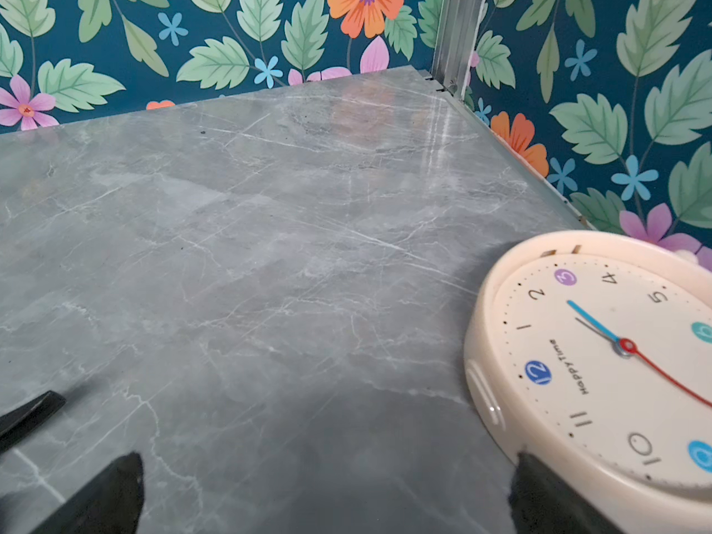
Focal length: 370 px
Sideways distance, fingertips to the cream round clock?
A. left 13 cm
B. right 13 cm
B
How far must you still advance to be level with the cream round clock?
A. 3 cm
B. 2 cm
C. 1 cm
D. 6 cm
D
